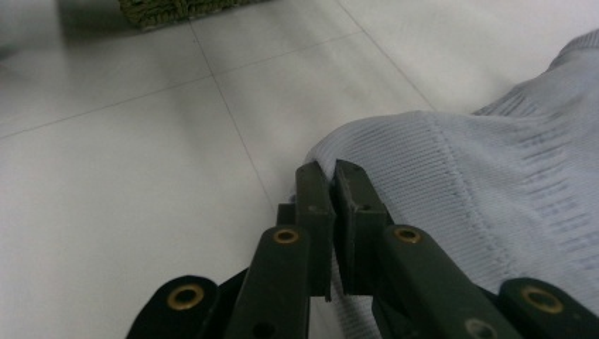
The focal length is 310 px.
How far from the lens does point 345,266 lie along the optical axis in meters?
0.076

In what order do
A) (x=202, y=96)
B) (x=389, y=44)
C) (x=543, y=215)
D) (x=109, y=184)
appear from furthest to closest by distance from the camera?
(x=389, y=44), (x=202, y=96), (x=109, y=184), (x=543, y=215)

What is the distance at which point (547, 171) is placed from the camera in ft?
0.352

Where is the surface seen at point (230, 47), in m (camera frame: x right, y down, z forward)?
(-0.038, -0.069, 0.173)

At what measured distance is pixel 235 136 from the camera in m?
0.143

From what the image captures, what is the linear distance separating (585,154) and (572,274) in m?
0.045

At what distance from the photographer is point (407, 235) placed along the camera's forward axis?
67 mm

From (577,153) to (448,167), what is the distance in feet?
0.170

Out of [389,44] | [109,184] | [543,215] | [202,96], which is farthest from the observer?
[389,44]

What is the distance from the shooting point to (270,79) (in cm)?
16.1

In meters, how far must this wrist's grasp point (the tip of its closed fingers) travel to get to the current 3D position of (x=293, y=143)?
0.036

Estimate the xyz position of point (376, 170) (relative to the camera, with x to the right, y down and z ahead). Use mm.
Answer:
(26, 0, 103)

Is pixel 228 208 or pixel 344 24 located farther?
pixel 344 24

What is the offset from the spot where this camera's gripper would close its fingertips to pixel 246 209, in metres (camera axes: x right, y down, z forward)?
(-0.030, 0.010, 0.012)

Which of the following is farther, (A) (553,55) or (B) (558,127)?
(A) (553,55)

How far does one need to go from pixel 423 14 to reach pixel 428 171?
0.136m

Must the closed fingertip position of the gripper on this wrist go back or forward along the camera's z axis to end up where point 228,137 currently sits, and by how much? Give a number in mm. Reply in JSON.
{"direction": "forward", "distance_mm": 30}

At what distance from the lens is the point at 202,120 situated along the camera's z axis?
0.147m

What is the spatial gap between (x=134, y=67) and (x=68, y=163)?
0.204 ft

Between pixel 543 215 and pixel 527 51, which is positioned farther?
pixel 527 51

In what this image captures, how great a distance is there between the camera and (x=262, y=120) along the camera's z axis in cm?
14.7

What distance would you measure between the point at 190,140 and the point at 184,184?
23 millimetres

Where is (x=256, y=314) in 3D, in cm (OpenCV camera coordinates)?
(-0.7, 2.3, 4.9)

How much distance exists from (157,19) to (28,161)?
0.101 metres

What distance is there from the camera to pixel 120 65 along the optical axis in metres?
0.166

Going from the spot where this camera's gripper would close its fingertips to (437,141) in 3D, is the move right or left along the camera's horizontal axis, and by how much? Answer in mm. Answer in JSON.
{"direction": "right", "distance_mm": 37}

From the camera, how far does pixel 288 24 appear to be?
7.22 inches
